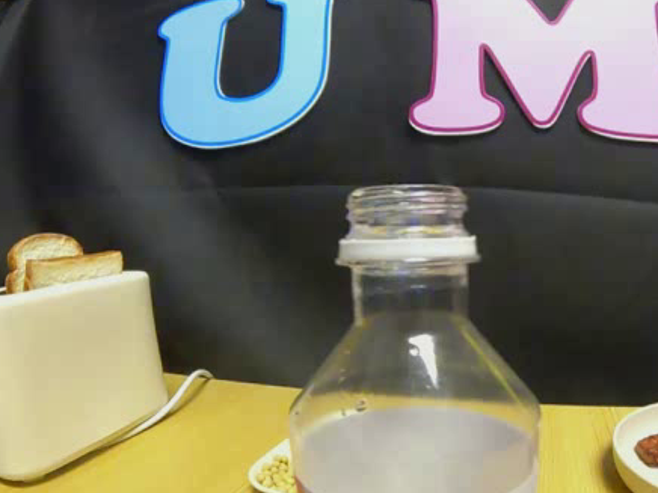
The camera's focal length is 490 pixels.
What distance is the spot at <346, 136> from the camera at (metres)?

0.597 m.

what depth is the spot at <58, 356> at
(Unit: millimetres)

363 mm.

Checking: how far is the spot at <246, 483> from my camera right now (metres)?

0.305 m.

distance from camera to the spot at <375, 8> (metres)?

0.593 m.

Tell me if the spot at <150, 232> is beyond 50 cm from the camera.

Yes.

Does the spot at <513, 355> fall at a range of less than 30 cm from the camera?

No.

